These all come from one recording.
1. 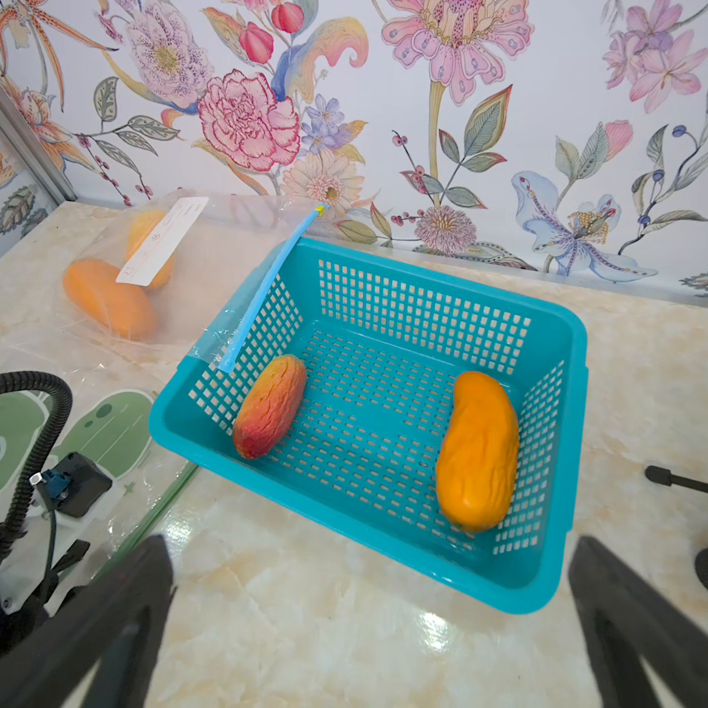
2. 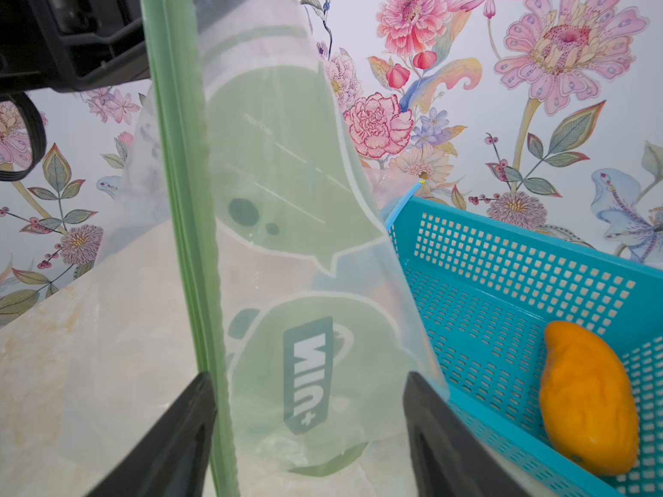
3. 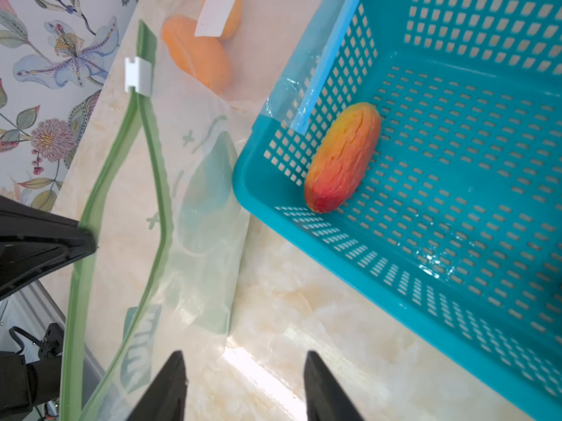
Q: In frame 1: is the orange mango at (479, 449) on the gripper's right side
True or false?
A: true
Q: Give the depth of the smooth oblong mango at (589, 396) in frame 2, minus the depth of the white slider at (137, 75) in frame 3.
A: 13.7cm
